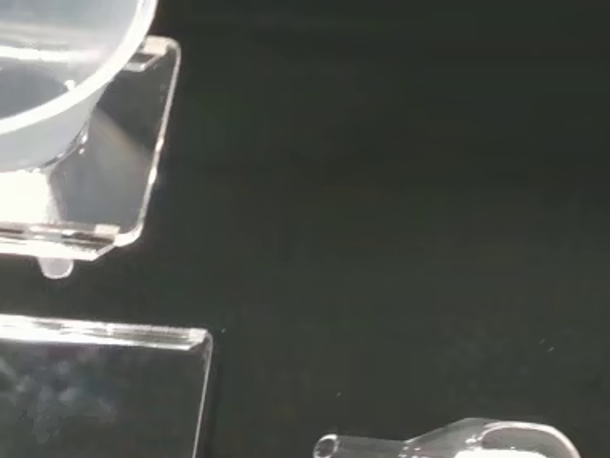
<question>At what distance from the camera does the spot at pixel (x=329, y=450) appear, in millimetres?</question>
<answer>Approximately 394 millimetres</answer>
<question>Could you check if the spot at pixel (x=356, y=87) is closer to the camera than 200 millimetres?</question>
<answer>No</answer>
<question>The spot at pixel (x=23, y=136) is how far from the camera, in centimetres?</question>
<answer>Approximately 23.0 centimetres</answer>
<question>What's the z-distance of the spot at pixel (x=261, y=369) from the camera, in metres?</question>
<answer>Approximately 0.422 metres</answer>
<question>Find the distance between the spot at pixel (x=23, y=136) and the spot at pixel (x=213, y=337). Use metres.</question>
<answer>Approximately 0.214 metres</answer>
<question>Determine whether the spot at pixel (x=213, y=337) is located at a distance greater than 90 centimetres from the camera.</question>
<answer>No</answer>
